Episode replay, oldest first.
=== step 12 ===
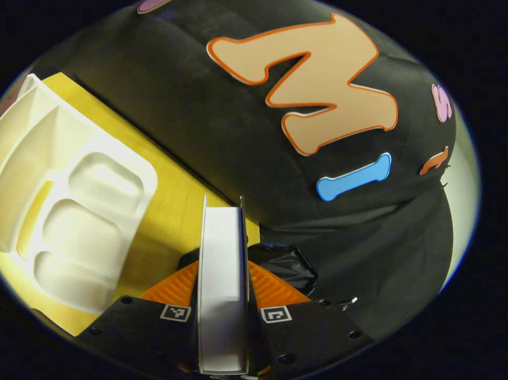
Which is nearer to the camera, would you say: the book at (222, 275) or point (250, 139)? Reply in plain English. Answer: It looks like the book at (222, 275) is nearer.
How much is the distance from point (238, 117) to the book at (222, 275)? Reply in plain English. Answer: Approximately 12.1 in.
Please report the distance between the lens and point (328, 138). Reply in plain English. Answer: Its depth is about 13.6 in.
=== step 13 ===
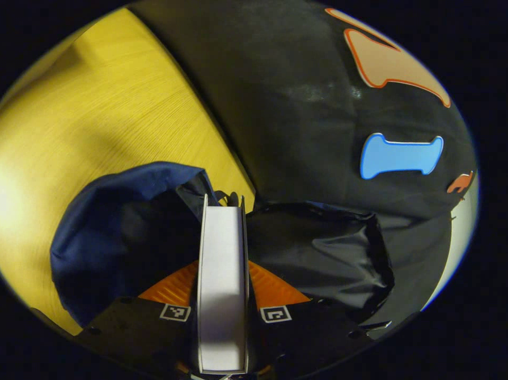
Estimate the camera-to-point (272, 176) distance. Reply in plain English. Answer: The depth is 18.8 in.
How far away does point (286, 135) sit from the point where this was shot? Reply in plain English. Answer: Roughly 13.5 in from the viewpoint.
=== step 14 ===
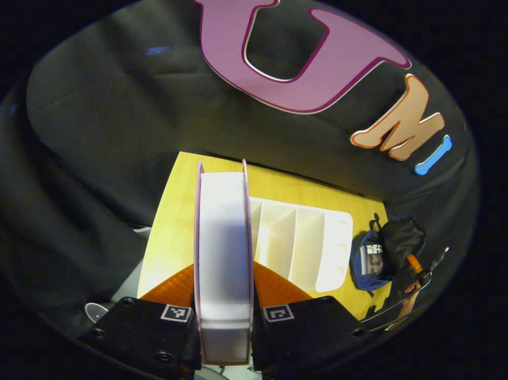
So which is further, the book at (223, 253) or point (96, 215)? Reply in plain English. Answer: Point (96, 215) is deeper.
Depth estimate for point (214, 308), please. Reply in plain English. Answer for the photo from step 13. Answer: Roughly 3.1 in from the viewpoint.
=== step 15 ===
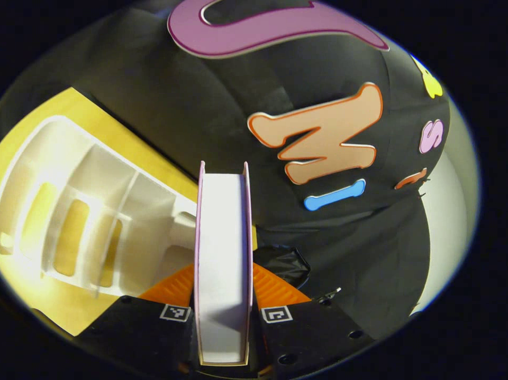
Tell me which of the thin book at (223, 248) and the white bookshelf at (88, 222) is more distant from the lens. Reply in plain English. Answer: The white bookshelf is further.
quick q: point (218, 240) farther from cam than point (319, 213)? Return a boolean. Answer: false
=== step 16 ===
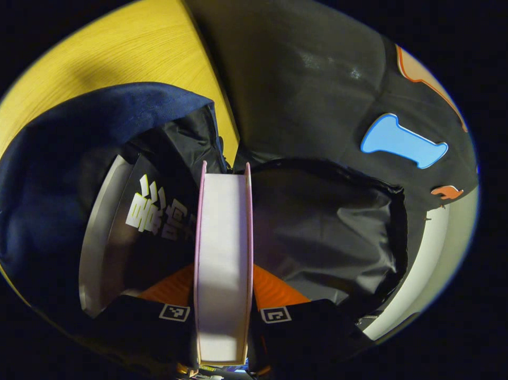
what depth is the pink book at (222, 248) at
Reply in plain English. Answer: Close to 4.1 in.
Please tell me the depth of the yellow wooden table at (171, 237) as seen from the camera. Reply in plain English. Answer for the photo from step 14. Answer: Approximately 14.8 in.
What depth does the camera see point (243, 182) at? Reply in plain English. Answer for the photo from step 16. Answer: Its depth is about 5.2 in.
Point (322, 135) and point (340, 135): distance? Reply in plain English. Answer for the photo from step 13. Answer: Somewhere around 1.6 in.
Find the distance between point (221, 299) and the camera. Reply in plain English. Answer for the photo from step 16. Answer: Approximately 3.4 in.
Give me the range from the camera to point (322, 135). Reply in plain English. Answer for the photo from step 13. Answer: Around 12.6 in.
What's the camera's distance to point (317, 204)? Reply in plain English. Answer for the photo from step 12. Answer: I'd say 24.4 in.
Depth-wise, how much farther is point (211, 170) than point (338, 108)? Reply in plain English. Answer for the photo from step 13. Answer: Roughly 3.7 in.
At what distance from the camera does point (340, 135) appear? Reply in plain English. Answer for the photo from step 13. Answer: Around 12.1 in.
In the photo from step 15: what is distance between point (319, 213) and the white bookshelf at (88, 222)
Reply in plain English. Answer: That's roughly 34.6 in.
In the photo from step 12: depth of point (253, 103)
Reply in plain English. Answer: Depth: 10.9 in.
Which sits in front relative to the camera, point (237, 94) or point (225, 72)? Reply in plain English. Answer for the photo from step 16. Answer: Point (225, 72), it seems.
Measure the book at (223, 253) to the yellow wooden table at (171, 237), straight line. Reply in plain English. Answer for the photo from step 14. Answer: 13.5 in or so.
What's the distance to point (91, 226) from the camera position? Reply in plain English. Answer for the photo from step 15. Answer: That's 8.0 in.
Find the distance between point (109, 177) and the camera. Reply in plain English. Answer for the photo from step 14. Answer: The depth is 14.6 in.
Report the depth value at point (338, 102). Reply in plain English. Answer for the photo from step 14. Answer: Point (338, 102) sits about 10.7 in away.
